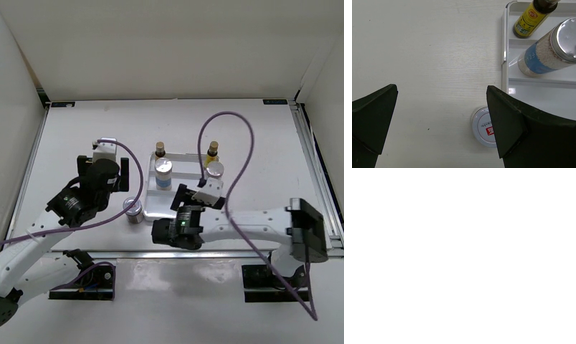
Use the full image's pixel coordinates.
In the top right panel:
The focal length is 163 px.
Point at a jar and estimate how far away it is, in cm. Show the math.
Pixel: (485, 128)
Opposite edges: (478, 110), (486, 145)
Apparent size = √((486 - 478)² + (145 - 110)²) = 36 px
Real size ≈ 5.4 cm
Depth = focal length × real size / apparent size = 163 × 5.4 / 36 = 24.5 cm
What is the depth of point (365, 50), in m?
0.409
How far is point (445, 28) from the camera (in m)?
0.395
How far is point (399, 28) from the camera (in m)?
0.410
